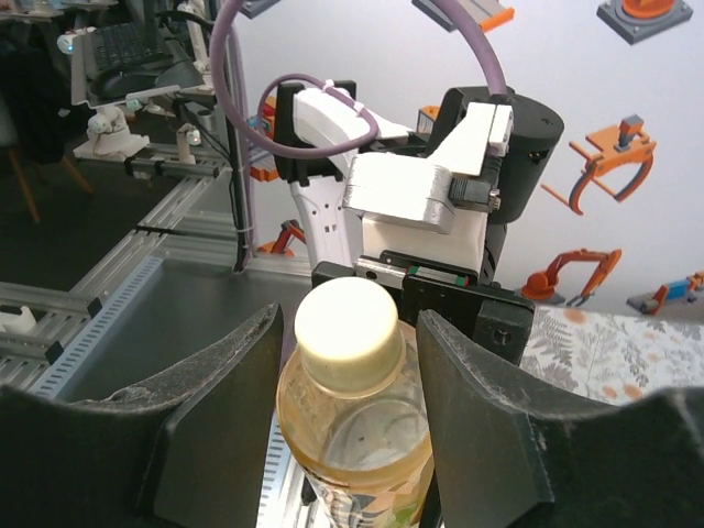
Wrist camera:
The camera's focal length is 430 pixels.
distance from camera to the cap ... 12.3 cm
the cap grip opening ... 3.1 cm
